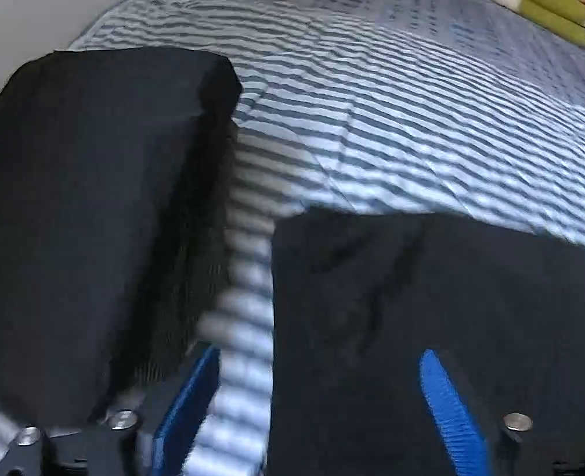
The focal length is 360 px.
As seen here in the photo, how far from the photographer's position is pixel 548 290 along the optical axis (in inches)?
9.68

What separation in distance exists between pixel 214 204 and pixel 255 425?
16.1 centimetres

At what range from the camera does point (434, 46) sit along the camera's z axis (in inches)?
19.71

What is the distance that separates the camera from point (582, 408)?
187mm

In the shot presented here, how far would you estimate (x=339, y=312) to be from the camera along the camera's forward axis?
8.94 inches

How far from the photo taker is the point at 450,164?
32.2 centimetres

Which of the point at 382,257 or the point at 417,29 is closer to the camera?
the point at 382,257

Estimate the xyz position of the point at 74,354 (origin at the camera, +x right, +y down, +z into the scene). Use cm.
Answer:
(-11.2, 5.7, 15.1)

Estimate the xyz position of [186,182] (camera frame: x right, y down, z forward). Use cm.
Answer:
(-7.1, -3.7, 23.0)

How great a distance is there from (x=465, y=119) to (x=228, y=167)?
0.283 m

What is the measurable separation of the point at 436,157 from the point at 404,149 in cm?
3.4

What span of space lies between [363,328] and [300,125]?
20.8 centimetres

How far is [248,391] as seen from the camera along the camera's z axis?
0.208 meters

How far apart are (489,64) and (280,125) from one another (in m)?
0.442

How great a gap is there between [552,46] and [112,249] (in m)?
1.157

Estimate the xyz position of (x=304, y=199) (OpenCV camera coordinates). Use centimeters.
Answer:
(1.0, -3.2, 29.1)

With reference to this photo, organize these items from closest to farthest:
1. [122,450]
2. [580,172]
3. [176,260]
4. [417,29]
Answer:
1. [122,450]
2. [176,260]
3. [580,172]
4. [417,29]

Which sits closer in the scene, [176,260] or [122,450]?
[122,450]

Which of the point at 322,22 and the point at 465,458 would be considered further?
the point at 322,22

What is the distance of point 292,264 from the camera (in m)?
0.250

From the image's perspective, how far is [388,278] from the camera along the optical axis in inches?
9.51

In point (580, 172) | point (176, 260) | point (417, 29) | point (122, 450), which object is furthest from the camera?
point (417, 29)

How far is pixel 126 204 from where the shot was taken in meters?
0.197
